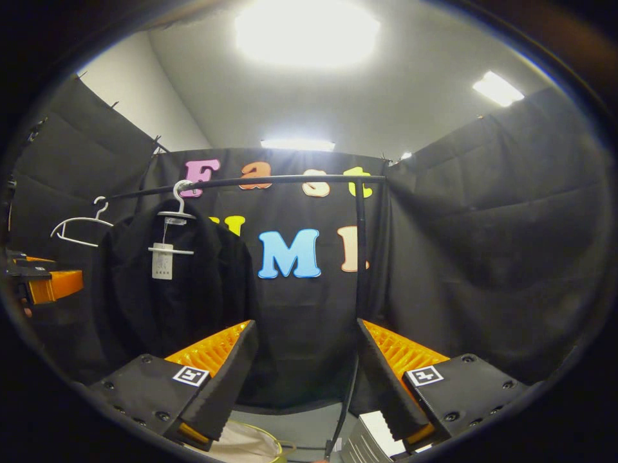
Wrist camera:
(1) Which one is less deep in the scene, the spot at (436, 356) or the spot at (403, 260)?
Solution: Closer: the spot at (436, 356)
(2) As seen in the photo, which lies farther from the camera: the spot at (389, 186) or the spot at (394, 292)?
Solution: The farther one is the spot at (389, 186).
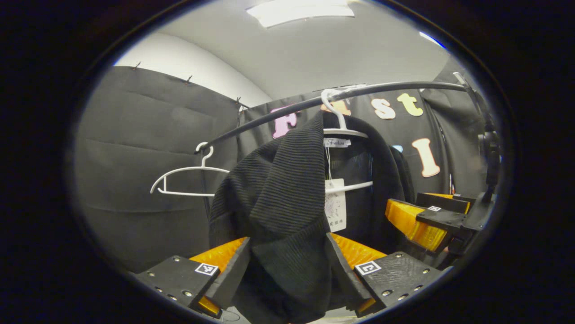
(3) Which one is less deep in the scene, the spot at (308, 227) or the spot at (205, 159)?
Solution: Closer: the spot at (308, 227)
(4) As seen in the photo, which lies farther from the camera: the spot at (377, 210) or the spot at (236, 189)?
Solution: The farther one is the spot at (377, 210).
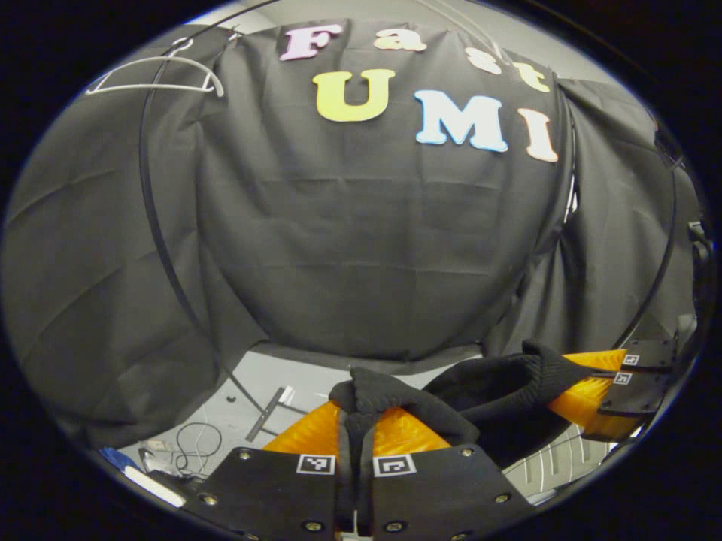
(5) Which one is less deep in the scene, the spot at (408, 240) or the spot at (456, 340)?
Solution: Closer: the spot at (408, 240)
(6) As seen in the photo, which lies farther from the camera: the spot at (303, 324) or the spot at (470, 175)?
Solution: The farther one is the spot at (303, 324).
